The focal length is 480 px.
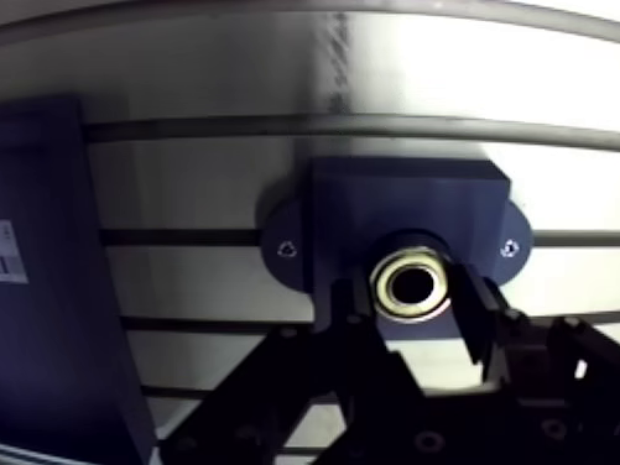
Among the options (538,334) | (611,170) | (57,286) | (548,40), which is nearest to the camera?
(538,334)

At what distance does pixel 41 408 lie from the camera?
25.6 centimetres

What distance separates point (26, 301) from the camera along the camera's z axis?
219 millimetres

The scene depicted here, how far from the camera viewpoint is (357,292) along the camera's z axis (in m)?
0.154

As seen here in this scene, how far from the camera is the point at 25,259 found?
8.14 inches

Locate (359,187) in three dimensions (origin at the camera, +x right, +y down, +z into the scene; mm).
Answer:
(18, -16, 169)

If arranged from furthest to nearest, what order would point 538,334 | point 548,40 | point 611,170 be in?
1. point 611,170
2. point 548,40
3. point 538,334

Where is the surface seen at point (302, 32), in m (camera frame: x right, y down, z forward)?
(-0.003, -0.075, 0.167)

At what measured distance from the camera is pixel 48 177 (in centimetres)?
18.8

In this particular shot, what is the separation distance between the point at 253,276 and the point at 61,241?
94mm

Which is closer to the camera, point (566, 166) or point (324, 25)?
point (324, 25)

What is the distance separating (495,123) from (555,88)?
0.100ft

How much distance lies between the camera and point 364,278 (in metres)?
0.165

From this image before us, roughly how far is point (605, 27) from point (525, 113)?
0.058 metres

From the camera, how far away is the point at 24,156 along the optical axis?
0.183m

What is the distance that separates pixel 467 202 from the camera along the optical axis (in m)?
0.170

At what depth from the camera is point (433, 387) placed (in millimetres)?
244

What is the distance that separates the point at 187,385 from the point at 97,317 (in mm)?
72

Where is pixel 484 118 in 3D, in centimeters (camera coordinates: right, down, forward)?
(7.0, -4.6, 17.9)

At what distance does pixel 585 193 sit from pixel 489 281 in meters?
0.074

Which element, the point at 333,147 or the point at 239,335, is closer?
the point at 333,147

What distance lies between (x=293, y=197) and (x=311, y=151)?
0.020m

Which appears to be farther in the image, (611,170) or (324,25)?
(611,170)
